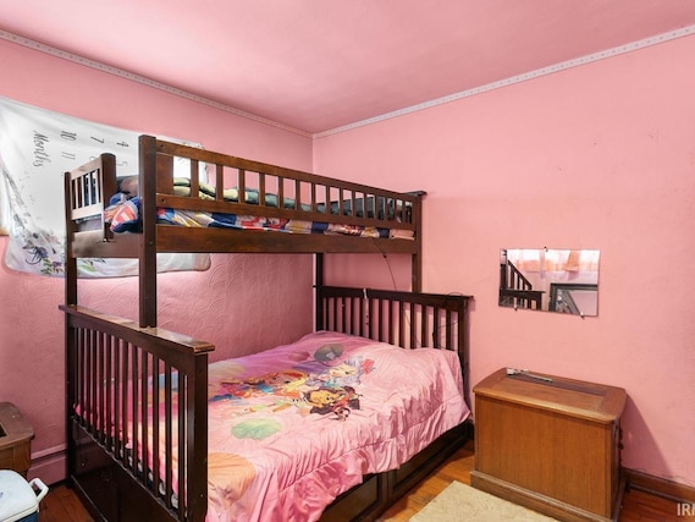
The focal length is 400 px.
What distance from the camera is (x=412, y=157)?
321 centimetres

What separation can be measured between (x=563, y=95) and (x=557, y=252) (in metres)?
0.96

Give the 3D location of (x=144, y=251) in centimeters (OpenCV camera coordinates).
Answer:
(-78, -4, 152)

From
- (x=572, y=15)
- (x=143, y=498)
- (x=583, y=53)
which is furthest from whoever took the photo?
(x=583, y=53)

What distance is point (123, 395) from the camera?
1.66m

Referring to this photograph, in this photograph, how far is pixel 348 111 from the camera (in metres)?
3.28

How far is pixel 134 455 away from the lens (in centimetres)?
156

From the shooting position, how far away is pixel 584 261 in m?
2.44

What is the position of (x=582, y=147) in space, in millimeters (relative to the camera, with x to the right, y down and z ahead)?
(1402, -681, 2458)

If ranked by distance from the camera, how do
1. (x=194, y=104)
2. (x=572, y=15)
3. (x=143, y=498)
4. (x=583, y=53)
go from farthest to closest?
(x=194, y=104) > (x=583, y=53) > (x=572, y=15) > (x=143, y=498)

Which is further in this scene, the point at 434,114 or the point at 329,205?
the point at 434,114

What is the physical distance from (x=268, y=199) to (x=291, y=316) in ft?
5.92

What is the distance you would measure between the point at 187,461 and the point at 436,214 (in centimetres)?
237

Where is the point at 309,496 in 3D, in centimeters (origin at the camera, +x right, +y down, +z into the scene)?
(-15, 92, 157)

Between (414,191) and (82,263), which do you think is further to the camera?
(414,191)

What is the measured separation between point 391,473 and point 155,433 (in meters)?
1.24

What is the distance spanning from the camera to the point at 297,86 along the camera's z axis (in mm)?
2747

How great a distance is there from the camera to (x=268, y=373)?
265cm

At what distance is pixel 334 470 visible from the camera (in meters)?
1.70

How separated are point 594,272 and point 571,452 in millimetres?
1028

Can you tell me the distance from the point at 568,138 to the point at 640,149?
1.23 feet

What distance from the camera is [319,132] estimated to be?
3807 millimetres

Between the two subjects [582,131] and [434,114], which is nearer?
[582,131]
